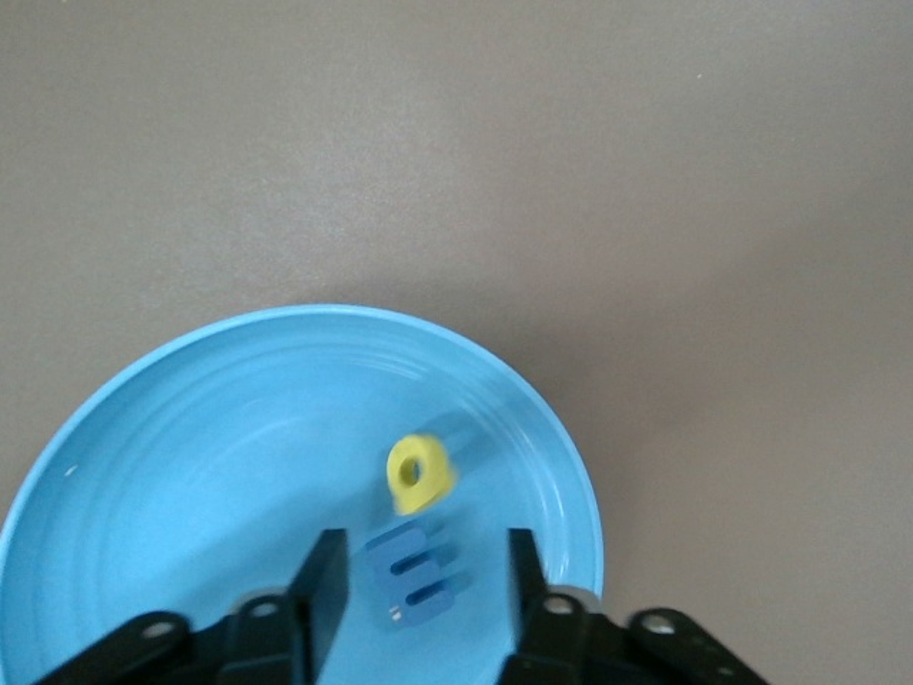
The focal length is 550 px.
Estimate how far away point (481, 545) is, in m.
0.211
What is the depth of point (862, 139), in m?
0.247
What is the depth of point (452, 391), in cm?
20.0
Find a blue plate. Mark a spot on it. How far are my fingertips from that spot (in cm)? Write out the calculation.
Where the fingertips would meet: at (426, 557), depth ≈ 16.4 cm
Blue plate: at (181, 495), depth ≈ 18.9 cm
Ahead = object depth − fingertip depth = 18.9 − 16.4 = 2.5 cm
Right of the fingertips ≈ -8.6 cm
Down from the fingertips ≈ -1.2 cm
Distance = √(ahead² + right² + down²) = √(2.5² + (-8.6)² + (-1.2)²) = 9.0 cm
